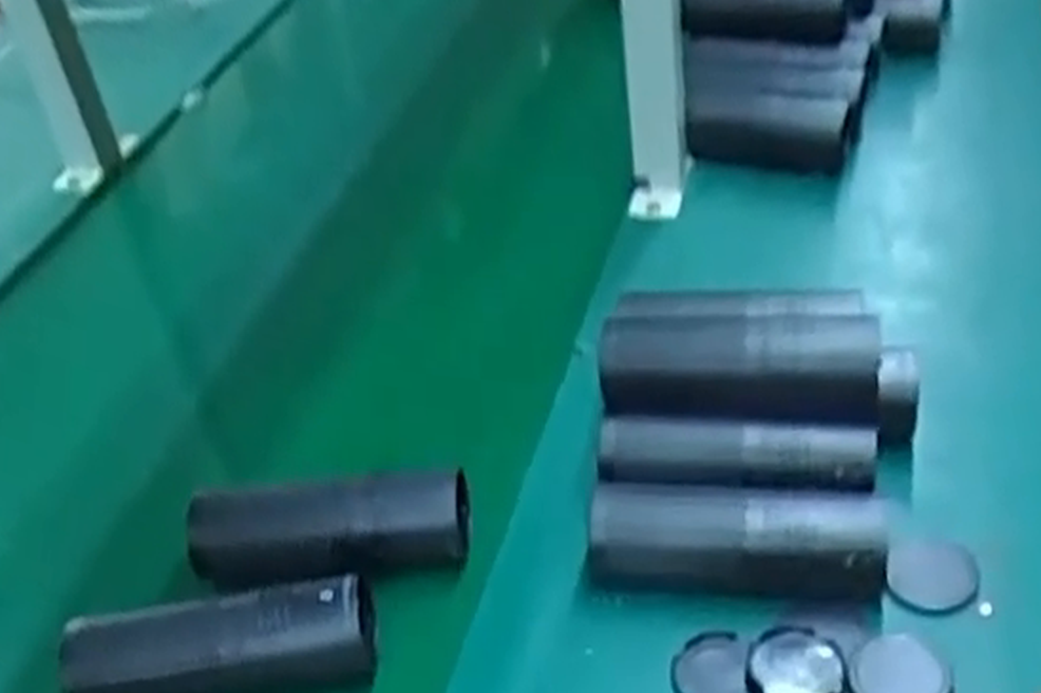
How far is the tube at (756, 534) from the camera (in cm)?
68.6
